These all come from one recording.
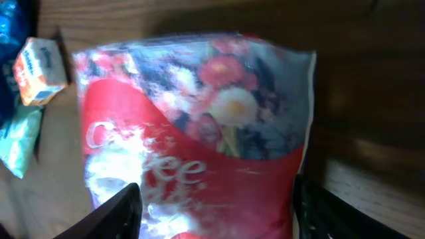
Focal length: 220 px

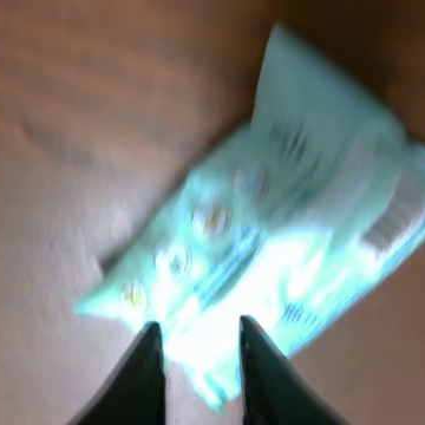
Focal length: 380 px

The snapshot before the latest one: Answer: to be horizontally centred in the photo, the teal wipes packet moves right.
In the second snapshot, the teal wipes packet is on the right.
